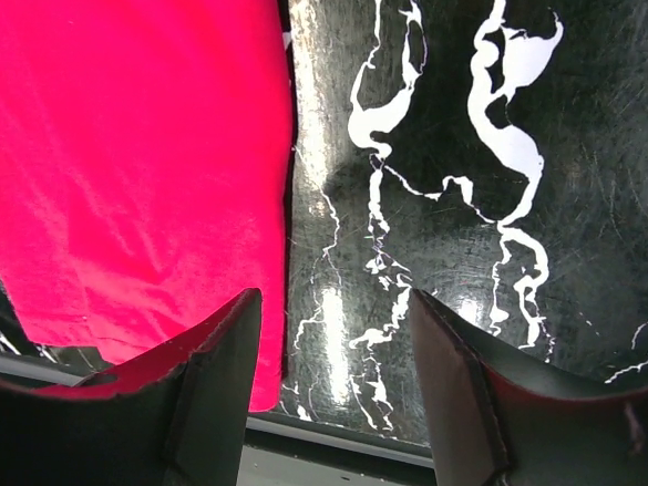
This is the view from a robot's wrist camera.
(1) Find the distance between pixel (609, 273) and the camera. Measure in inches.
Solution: 5.9
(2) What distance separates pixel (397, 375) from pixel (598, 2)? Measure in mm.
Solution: 168
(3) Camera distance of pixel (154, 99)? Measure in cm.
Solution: 16.3
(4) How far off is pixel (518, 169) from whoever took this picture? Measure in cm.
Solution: 14.0
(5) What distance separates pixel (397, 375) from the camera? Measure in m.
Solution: 0.212
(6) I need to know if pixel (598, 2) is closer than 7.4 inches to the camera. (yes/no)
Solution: Yes
